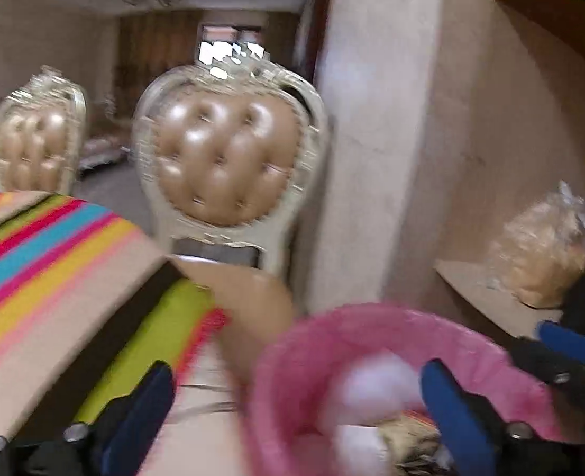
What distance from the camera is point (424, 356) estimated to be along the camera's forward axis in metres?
0.293

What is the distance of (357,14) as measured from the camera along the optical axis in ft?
2.226

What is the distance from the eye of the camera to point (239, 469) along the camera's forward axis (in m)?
0.144

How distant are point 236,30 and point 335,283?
201.88 inches

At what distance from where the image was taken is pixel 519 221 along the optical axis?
0.324m

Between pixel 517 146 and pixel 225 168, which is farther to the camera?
pixel 225 168

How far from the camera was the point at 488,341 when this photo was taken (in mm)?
255

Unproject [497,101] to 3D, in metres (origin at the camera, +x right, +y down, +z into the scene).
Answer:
(0.239, -0.170, 0.306)

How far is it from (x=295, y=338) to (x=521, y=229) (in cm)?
28.8

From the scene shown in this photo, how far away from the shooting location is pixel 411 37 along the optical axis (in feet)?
1.191

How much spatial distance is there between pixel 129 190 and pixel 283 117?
291.6cm

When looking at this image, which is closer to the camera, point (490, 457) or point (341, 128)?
point (490, 457)

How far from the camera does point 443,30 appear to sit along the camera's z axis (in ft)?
0.954

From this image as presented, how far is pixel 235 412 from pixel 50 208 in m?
0.524

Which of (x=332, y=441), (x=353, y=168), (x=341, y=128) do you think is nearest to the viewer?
(x=332, y=441)

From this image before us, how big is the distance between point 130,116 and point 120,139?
1.039 metres

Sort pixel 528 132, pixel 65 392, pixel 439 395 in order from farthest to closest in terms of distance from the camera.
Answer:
pixel 528 132, pixel 65 392, pixel 439 395

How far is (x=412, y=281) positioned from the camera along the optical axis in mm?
407

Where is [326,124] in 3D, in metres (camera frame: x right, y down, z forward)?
(0.089, -0.305, 0.836)

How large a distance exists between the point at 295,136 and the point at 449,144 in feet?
1.803

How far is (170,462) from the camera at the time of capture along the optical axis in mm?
140

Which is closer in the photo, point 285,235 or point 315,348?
point 315,348

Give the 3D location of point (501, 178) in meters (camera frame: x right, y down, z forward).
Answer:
(0.258, -0.082, 0.341)
